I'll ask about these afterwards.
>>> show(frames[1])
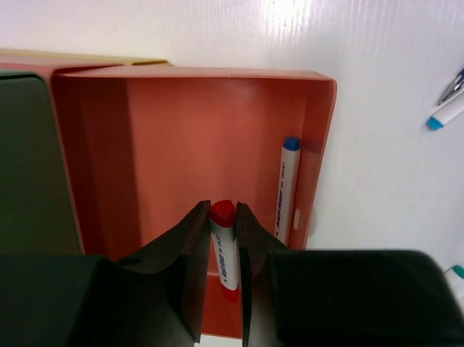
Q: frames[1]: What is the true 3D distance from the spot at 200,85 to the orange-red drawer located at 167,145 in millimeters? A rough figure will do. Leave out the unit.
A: 51
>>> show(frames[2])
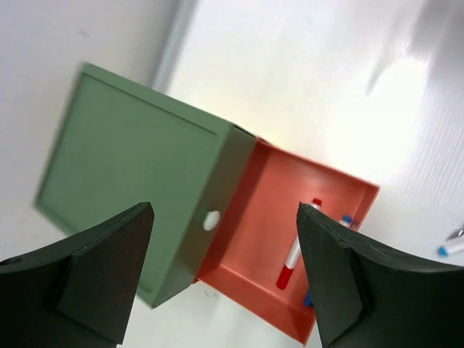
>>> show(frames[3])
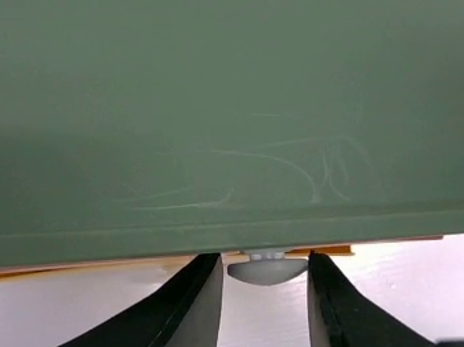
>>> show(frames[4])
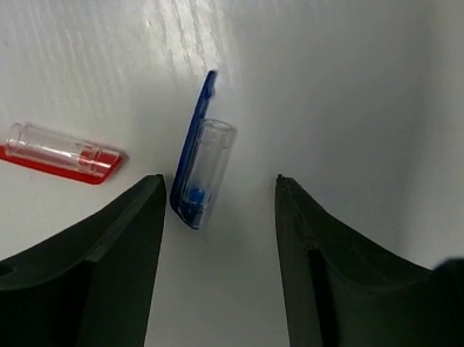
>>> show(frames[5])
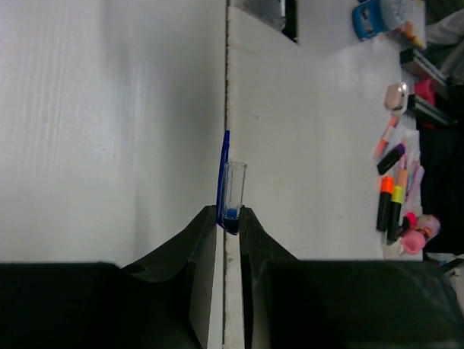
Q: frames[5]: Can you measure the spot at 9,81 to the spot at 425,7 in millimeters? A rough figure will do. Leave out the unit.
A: 938
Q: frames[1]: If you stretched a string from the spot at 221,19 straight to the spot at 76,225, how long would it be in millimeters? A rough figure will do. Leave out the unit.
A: 195
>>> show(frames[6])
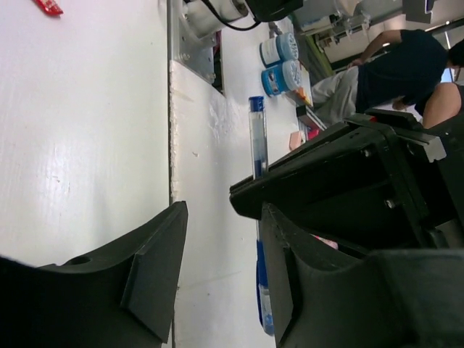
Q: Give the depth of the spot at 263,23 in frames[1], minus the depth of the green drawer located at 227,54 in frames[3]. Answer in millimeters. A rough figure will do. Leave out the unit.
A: 125
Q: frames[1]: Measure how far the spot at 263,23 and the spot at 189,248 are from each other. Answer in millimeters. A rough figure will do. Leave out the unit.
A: 213
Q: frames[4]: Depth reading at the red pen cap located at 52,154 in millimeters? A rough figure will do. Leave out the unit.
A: 150
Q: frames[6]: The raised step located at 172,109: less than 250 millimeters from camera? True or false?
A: false
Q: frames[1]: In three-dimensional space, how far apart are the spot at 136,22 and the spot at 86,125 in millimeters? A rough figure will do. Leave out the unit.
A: 111
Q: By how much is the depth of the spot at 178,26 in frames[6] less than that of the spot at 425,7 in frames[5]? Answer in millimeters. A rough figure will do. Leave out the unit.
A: 371
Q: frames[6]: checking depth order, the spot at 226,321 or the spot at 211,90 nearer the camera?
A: spot at 226,321
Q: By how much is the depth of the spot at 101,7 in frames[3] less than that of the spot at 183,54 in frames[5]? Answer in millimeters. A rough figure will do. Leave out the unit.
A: 193
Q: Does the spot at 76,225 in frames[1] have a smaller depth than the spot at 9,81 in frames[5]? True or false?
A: true
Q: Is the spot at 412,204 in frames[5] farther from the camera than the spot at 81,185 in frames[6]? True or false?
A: true
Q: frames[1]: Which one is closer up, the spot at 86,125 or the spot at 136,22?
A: spot at 86,125
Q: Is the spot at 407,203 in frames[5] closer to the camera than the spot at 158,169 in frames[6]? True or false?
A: false
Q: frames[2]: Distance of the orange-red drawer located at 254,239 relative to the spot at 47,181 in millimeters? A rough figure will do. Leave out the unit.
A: 260
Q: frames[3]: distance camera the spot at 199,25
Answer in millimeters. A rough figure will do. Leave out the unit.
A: 108
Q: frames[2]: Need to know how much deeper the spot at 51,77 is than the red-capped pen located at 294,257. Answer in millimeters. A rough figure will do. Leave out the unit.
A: 64
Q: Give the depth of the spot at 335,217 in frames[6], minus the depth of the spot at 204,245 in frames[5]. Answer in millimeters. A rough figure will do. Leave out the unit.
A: 48
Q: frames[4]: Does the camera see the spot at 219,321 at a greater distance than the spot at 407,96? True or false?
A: true
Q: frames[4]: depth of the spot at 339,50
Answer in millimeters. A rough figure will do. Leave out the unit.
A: 138
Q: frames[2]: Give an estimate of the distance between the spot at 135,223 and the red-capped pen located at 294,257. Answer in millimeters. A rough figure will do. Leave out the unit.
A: 266
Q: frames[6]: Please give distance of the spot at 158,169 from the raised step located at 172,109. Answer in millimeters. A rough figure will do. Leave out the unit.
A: 84
